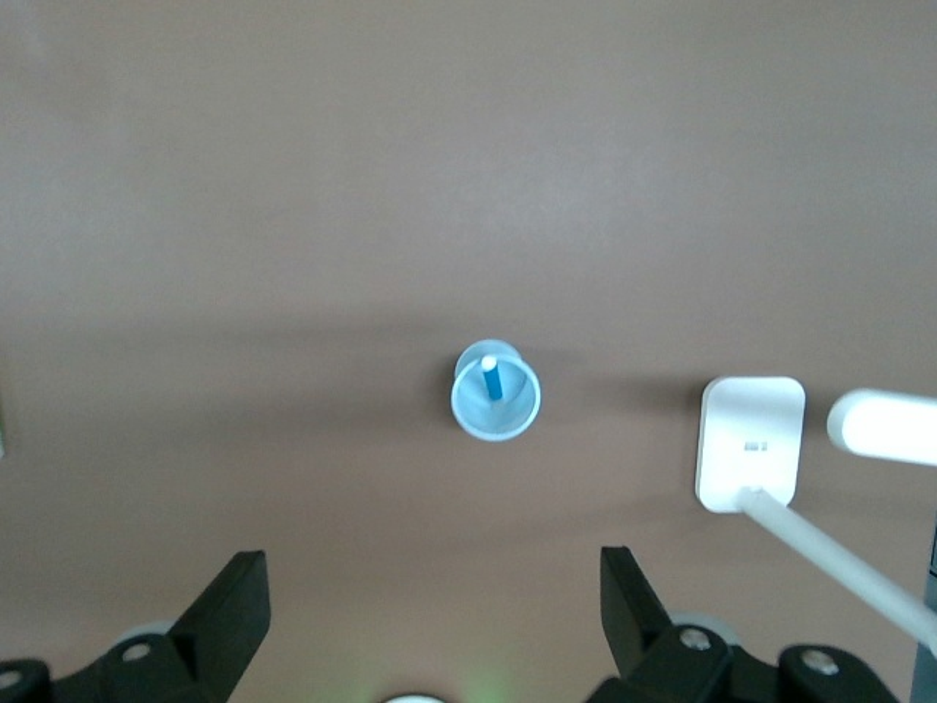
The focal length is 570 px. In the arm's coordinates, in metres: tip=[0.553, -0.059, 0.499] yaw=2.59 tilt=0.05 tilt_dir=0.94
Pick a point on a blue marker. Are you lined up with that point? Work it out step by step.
Blue marker: pixel (489, 365)
Going straight down, the gripper lands at: (459, 333)
Gap right in the picture ≈ 0.030 m
Gap up in the picture ≈ -0.017 m
Picture right, in the arm's axes = (cos(yaw), sin(yaw)) = (cos(2.59), sin(2.59)) = (-0.852, 0.524)
Picture up, in the arm's axes = (-sin(yaw), cos(yaw)) = (-0.524, -0.852)
Move = gap right * picture right + gap up * picture up = 0.030 * (-0.852, 0.524) + (-0.017) * (-0.524, -0.852) = (-0.017, 0.030) m
New position = tip + move = (0.553, -0.059) + (-0.017, 0.030) = (0.536, -0.029) m
Length of the move = sqrt((-0.017)^2 + 0.030^2) = 0.034 m
Lined up (within 0.02 m)? 0.034 >= 0.02, so no
